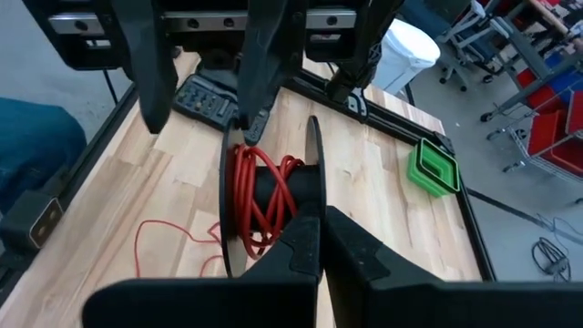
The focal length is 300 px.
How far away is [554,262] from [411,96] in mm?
1718

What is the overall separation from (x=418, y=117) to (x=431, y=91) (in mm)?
2448

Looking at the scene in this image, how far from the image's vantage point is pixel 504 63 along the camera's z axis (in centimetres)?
329.8

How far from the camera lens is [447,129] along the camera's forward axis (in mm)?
2685

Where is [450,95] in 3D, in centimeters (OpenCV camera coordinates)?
(169.4, -75.7, 315.7)

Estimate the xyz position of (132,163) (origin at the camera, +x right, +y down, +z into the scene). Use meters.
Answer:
(-0.221, -0.003, 0.404)

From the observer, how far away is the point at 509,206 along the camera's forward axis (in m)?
2.421

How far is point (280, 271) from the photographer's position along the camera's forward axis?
0.197 ft

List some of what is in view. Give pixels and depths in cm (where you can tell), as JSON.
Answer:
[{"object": "black flanged spool", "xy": [313, 182], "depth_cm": 11.7}, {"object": "thin red cord", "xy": [260, 197]}]

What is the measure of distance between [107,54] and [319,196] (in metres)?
0.156

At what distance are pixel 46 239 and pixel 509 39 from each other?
13.056 ft

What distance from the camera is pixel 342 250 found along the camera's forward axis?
7.4 cm

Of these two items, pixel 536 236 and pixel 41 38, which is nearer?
pixel 41 38

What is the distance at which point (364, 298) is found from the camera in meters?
0.061

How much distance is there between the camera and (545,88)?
2784 mm

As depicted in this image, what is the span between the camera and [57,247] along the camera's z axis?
1.036 ft

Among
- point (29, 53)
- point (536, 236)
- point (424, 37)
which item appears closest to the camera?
point (29, 53)

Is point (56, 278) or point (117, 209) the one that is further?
point (117, 209)
